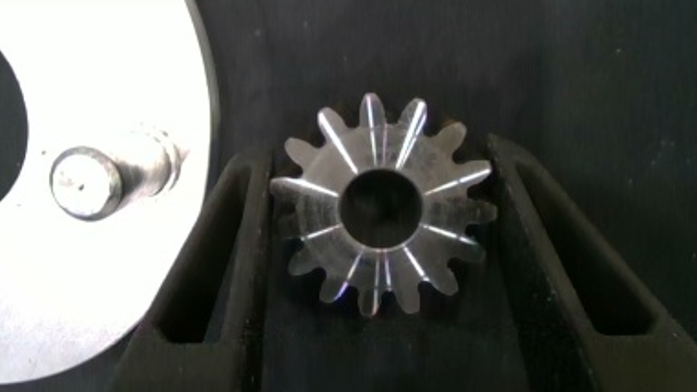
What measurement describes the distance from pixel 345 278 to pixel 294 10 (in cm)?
5.8

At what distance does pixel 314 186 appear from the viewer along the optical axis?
0.370ft

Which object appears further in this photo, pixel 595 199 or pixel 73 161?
pixel 595 199

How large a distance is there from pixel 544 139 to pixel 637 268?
35 millimetres

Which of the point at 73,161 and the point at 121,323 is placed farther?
the point at 121,323

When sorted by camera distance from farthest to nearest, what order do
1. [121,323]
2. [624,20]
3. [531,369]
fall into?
[121,323] > [624,20] > [531,369]

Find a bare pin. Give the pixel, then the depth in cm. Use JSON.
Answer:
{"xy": [92, 183], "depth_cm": 10.4}

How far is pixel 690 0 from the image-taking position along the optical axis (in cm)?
11.8

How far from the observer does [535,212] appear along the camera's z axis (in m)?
0.097

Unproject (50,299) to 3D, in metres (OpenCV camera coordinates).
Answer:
(-0.073, 0.025, 0.141)

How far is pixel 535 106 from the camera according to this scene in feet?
0.411

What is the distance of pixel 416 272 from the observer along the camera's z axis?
4.59 inches

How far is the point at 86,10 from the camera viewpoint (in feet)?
0.410

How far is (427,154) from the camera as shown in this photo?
0.111 m

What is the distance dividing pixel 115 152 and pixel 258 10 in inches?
1.69

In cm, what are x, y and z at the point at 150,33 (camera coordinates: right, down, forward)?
(-4.2, -3.5, 12.5)

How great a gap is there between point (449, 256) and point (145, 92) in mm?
74

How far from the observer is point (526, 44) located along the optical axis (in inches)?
4.85
